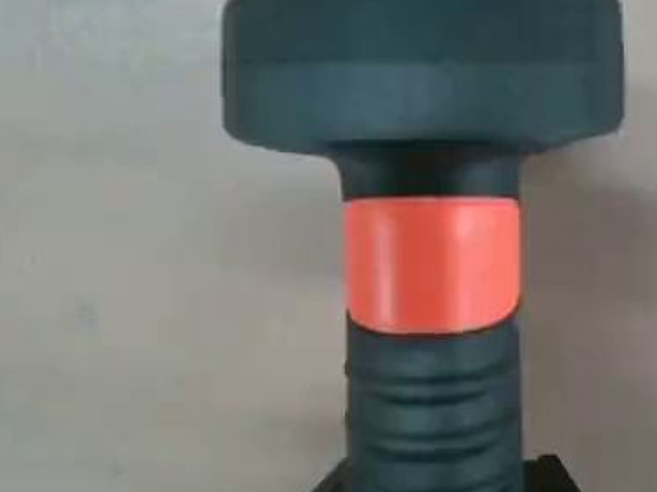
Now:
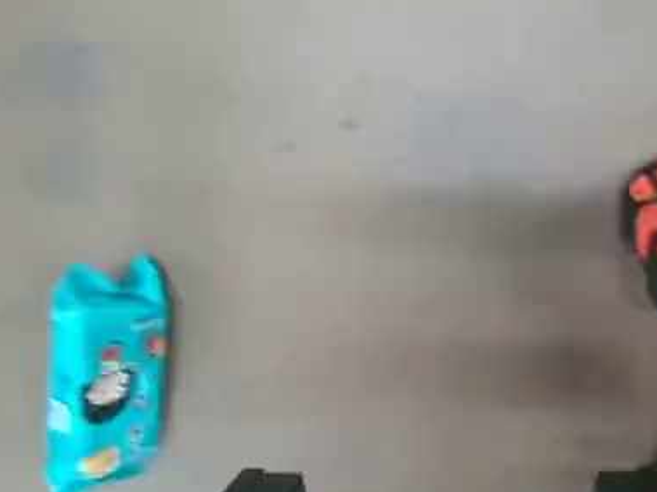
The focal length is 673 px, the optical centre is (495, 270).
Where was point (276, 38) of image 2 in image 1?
out of view
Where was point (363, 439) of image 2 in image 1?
out of view
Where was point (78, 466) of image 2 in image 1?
out of view
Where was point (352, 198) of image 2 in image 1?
out of view
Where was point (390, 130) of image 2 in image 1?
out of view
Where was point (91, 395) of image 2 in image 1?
out of view
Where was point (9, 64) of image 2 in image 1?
out of view
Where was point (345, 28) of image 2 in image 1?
out of view
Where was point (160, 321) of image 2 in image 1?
out of view
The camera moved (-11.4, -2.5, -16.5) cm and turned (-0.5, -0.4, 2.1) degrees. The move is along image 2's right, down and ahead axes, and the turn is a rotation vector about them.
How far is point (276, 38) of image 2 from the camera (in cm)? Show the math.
Same point in image 1: out of view, so can't triangulate
Depth ≈ 34.3 cm
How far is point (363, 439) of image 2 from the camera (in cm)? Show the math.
Same point in image 1: out of view, so can't triangulate
Depth ≈ 39.0 cm
